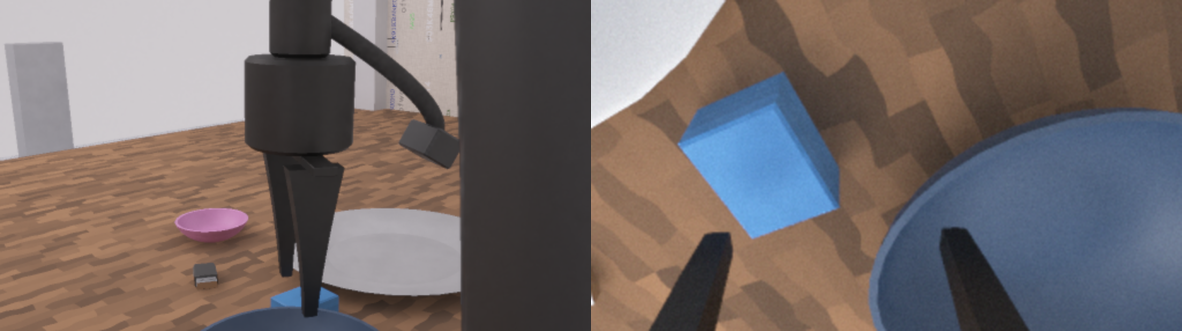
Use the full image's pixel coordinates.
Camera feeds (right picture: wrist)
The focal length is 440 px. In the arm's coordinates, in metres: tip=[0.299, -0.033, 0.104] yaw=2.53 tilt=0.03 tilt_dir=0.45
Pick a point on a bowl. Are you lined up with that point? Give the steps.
Bowl: pixel (1094, 243)
Spot straight below the gripper: (836, 207)
Offset right in the picture ≈ 0.107 m
Offset up in the picture ≈ -0.038 m
Picture right, in the arm's axes = (cos(yaw), sin(yaw)) = (cos(2.53), sin(2.53)) = (-0.819, 0.574)
Picture up, in the arm's axes = (-sin(yaw), cos(yaw)) = (-0.574, -0.819)
Move = offset right · picture right + offset up · picture up = 0.107 · (-0.819, 0.574) + (-0.038) · (-0.574, -0.819) = (-0.066, 0.093) m
Goal = tip + move = (0.299, -0.033) + (-0.066, 0.093) = (0.233, 0.060) m
Distance to move = √((-0.066)² + 0.093²) = 0.114 m
Lined up (within 0.02 m)? 0.114 ≥ 0.02, so no
